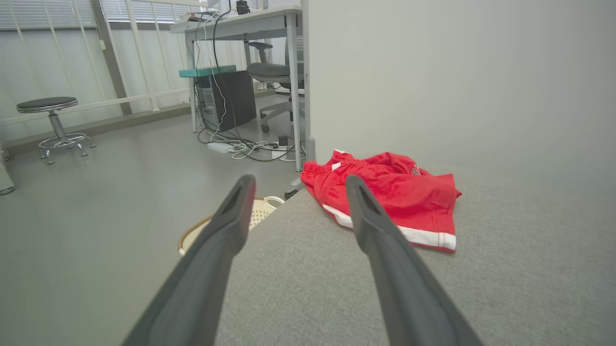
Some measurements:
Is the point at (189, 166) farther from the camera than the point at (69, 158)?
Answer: no
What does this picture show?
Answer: A gripper faces a crumpled red and white garment on a grey surface, with a basket below and an office area with a desk, chair and stool in the background.
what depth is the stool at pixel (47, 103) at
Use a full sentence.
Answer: The stool at pixel (47, 103) appears at a camera distance of 157 centimeters.
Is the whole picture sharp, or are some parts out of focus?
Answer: The nearby gripper fingers are blurry; the rest is fairly clear.
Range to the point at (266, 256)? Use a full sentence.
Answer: The distance from the camera to the point at (266, 256) comes out to 29 centimeters.
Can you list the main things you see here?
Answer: There is a red garment with white trim, a pale basket, a round stool, an office chair, a desk, a dark computer case, tangled cables and two gripper fingers.
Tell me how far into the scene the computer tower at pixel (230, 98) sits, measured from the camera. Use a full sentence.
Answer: The z-distance from the camera to the computer tower at pixel (230, 98) is 190 centimeters.
